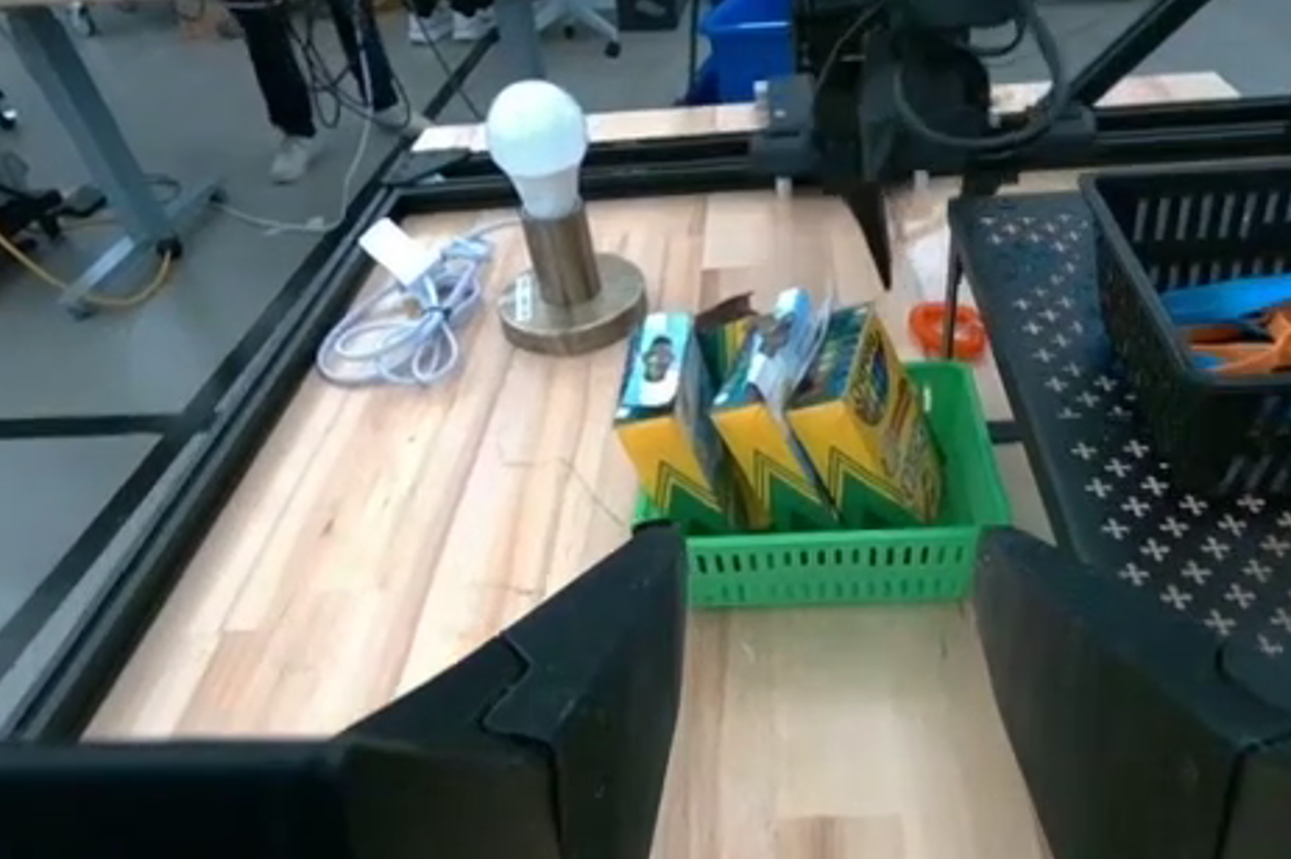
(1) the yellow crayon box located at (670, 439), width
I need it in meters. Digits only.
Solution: 0.037
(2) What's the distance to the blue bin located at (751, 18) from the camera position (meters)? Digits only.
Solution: 1.827
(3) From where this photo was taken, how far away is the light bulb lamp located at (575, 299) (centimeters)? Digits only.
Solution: 57.6
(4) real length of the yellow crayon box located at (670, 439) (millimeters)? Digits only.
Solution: 94
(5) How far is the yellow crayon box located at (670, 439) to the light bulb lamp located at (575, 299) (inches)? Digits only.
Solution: 9.7
